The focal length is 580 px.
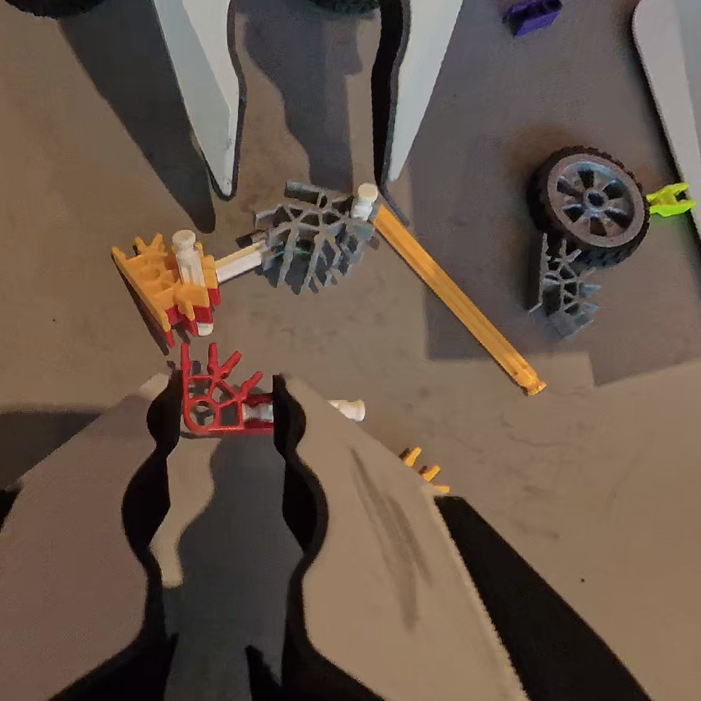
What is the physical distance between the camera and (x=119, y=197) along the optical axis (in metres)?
0.186

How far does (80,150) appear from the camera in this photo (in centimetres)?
18.8

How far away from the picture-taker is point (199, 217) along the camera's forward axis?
193 millimetres

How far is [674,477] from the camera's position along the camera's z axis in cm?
21.4

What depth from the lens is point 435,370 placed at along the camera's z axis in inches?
7.88

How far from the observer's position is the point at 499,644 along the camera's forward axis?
71 millimetres
